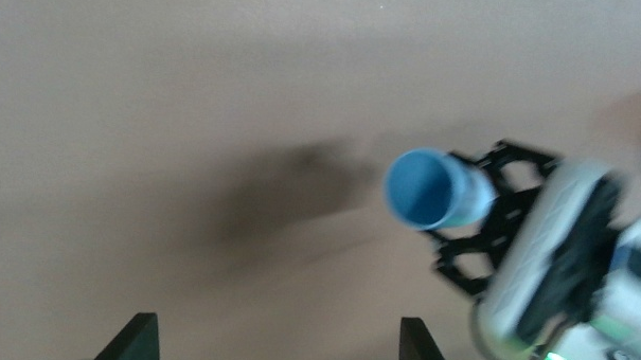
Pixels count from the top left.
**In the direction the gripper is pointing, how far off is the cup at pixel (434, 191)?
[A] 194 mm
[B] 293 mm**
[A] 194 mm

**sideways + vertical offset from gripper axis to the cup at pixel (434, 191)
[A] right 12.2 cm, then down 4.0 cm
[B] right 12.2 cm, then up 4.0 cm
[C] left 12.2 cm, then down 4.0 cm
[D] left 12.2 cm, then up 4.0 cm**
[B] right 12.2 cm, then up 4.0 cm

